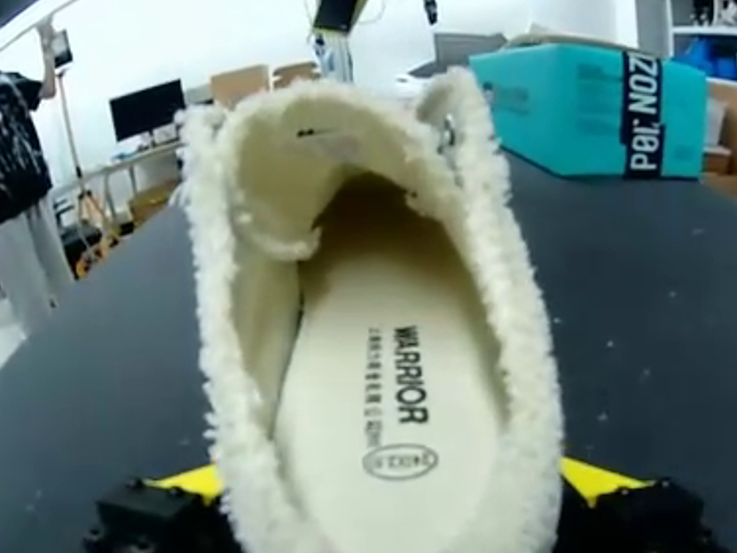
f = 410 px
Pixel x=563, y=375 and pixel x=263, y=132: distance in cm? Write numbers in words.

Thirteen centimetres.

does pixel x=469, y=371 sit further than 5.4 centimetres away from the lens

Yes.

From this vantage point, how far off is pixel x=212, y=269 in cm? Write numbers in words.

Nine centimetres.

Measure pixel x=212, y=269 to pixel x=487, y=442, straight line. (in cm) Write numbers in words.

Eight centimetres.

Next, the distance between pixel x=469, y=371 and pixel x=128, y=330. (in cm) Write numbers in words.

Twenty centimetres.

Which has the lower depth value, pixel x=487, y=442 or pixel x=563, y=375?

Pixel x=487, y=442.

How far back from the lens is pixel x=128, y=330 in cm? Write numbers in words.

Twenty-two centimetres.

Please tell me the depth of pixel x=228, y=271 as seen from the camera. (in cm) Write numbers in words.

Ten centimetres.

